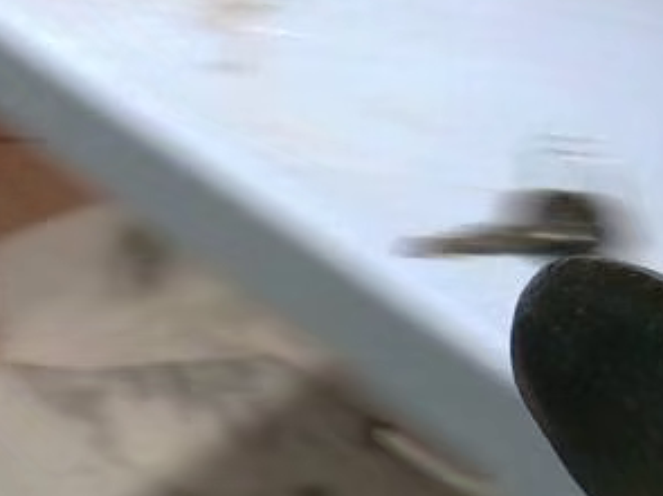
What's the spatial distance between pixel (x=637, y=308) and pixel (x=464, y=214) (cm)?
about 25.6 centimeters
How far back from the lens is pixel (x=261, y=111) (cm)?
about 37.5 centimeters
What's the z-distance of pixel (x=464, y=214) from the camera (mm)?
about 345 millimeters
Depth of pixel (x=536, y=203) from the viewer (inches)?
about 13.7 inches
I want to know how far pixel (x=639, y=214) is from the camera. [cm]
about 37.1 centimeters
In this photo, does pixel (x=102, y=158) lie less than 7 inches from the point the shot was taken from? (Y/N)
N
